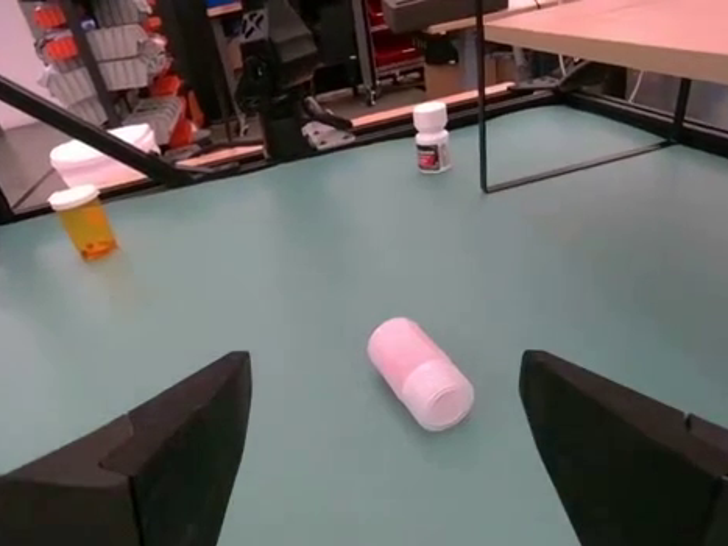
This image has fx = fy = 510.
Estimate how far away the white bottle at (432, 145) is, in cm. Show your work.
Physical span ~ 7.1 cm
Opposite edges: (429, 102), (435, 171)
Span in the image = sqrt((435 - 429)**2 + (171 - 102)**2) = 69 px
Distance from the camera = focal length * physical span / span in the image = 510 * 7.1 / 69 = 52.5 cm
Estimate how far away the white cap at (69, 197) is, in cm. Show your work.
Physical span ~ 4.6 cm
Opposite edges: (49, 203), (97, 191)
Span in the image = sqrt((97 - 49)**2 + (203 - 191)**2) = 49 px
Distance from the camera = focal length * physical span / span in the image = 510 * 4.6 / 49 = 47.9 cm
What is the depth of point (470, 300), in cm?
33.9
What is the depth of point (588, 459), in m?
0.081
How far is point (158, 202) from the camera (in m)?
0.612
